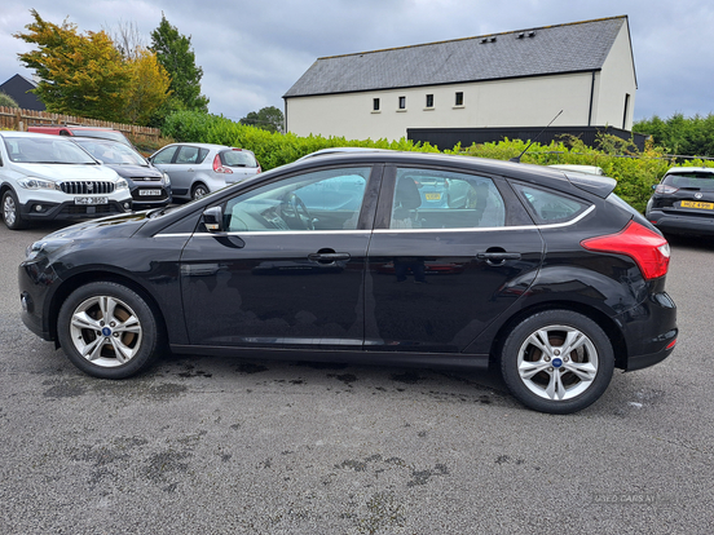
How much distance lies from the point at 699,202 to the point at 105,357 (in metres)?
10.9

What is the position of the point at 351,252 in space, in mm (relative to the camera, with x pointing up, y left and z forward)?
(92, 35, 3442)

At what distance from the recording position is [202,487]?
2606 millimetres

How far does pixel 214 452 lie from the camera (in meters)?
2.92

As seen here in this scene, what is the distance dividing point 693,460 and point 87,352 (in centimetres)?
375

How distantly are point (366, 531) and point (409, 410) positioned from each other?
118cm

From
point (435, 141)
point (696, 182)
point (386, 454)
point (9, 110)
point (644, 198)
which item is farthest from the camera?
point (435, 141)

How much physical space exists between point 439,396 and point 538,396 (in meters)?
0.64

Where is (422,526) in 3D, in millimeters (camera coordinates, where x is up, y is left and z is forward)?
(-1115, -281, 2368)

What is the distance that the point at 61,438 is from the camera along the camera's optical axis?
118 inches

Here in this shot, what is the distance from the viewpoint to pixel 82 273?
3749 millimetres

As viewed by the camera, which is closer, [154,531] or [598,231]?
[154,531]

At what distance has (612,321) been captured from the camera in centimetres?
335

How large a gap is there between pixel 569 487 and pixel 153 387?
103 inches

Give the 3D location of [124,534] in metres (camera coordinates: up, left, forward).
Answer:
(-1.10, 0.96, 2.29)

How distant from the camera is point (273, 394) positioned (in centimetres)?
364

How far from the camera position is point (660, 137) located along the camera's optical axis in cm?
5507

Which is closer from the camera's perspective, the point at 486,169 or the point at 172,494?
the point at 172,494

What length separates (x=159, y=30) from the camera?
54.1 metres

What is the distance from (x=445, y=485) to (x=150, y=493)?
1.39 metres

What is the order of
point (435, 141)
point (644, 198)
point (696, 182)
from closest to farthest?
point (696, 182)
point (644, 198)
point (435, 141)

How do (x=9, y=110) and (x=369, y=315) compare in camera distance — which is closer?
(x=369, y=315)

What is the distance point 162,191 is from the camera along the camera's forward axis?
12.3 m
